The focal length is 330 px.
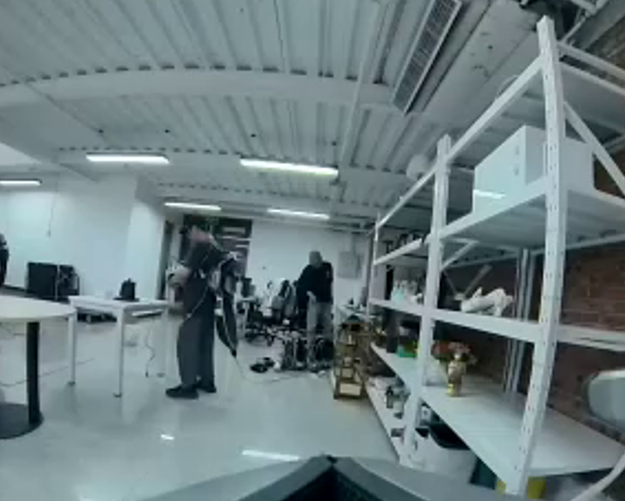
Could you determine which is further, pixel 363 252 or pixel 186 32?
pixel 363 252

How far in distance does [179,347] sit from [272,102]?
8.466ft

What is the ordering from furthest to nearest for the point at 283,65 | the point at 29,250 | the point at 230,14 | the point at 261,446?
the point at 29,250 > the point at 283,65 > the point at 230,14 > the point at 261,446

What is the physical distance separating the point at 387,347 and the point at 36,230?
616.6cm

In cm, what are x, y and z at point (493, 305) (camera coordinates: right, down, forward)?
(73.4, 21.1, 122.5)

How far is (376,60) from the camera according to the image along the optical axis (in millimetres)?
2553

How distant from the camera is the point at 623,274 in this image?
1081 millimetres

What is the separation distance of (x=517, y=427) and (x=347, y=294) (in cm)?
483.7

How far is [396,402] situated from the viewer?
2.407m

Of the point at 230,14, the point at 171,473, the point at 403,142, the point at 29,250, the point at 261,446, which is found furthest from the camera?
the point at 29,250

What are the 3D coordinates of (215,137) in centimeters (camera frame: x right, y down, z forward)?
(-129.1, -151.6, 434.6)

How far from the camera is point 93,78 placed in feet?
9.213

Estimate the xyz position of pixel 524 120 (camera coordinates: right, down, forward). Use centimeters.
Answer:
(86.1, -56.3, 120.8)

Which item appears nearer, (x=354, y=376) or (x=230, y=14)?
(x=230, y=14)

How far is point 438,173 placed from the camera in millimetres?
1823

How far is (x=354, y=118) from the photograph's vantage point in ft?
10.159

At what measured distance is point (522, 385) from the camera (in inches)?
61.87

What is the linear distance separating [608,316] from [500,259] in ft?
3.178

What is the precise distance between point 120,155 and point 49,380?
2878mm

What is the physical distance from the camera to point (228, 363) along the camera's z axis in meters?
3.998

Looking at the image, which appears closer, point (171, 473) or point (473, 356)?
point (171, 473)

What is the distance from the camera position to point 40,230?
5.067 meters

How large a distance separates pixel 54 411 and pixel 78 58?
2.976 m
